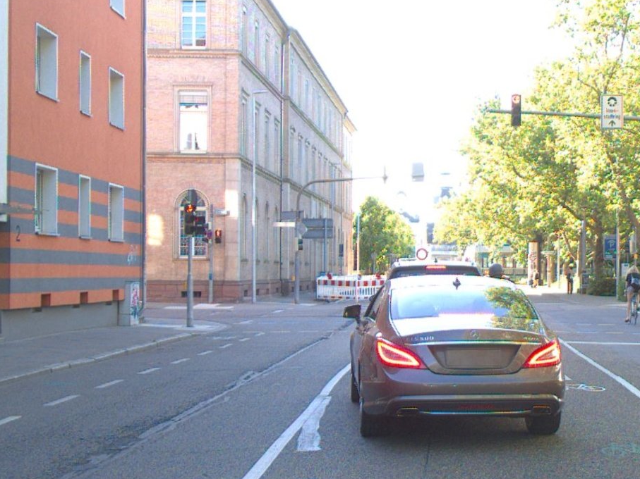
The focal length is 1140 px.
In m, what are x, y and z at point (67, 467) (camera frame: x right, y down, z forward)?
(-1.99, 1.74, 9.41)

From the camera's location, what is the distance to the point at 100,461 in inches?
379

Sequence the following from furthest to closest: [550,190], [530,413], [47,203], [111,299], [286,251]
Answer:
[550,190] → [286,251] → [111,299] → [47,203] → [530,413]

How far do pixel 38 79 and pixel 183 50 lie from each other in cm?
2572

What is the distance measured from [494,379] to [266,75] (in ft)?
159

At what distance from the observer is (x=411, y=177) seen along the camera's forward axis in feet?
171

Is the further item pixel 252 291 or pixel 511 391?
pixel 252 291

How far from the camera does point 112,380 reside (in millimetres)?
16546

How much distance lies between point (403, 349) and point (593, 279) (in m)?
62.6

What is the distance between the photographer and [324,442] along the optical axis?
1020 centimetres

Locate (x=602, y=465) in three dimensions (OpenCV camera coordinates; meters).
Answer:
(2.22, 1.69, 8.73)

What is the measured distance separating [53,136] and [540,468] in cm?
1844

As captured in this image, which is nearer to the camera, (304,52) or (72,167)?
(72,167)

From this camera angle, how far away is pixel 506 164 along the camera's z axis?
74.1 metres

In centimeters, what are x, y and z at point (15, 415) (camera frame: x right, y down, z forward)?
(-324, 181, 1272)

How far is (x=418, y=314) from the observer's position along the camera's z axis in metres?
9.95

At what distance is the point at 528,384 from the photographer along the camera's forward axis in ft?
31.1

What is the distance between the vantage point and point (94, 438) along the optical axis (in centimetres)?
1100

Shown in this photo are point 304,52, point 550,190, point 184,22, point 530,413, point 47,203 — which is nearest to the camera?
point 530,413

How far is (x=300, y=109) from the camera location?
6741 cm

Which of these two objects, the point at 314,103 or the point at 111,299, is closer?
the point at 111,299

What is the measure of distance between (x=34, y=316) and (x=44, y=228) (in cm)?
198

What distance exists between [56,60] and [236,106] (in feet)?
78.0
